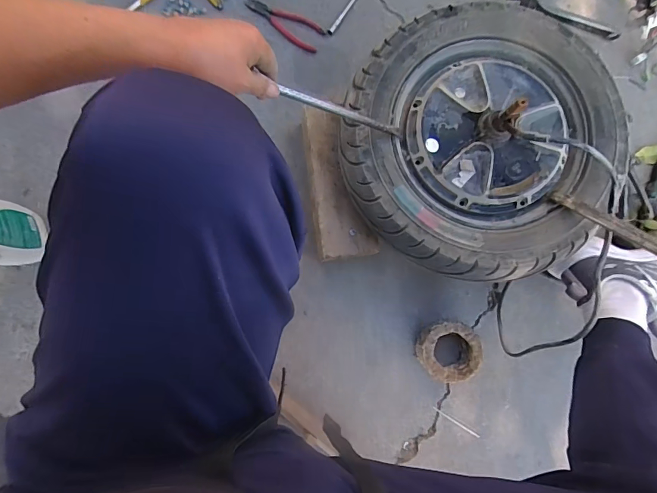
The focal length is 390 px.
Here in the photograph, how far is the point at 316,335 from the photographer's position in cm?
65.9

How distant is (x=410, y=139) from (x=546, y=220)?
207 mm

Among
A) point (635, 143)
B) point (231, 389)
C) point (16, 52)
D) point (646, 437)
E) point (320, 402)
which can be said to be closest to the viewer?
point (16, 52)

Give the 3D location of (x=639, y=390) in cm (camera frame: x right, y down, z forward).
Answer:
(37.7, 17.6, 48.8)

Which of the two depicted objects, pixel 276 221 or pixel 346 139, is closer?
pixel 276 221

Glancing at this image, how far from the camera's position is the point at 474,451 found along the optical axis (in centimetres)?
67.4

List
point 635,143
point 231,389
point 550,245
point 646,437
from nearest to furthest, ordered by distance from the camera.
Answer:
point 231,389 < point 646,437 < point 550,245 < point 635,143

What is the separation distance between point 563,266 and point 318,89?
525 millimetres

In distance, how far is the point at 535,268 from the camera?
53.0 cm

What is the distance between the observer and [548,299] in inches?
27.91

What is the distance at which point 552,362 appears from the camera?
0.687 metres

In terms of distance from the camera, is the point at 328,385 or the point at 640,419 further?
the point at 328,385

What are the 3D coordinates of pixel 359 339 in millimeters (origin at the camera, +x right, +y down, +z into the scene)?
(53, 159, 675)

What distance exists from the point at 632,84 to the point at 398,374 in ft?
2.316

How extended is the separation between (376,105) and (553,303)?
0.479 m

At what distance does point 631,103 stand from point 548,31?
1.163 feet

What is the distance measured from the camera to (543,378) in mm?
690

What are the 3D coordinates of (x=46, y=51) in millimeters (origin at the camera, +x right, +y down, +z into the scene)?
(-167, -115, 226)

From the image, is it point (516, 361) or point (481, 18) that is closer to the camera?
point (481, 18)

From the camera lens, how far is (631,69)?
0.769m

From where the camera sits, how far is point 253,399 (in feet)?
0.996

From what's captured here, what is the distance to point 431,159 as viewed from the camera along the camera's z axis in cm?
52.8

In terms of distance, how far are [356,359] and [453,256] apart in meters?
0.264
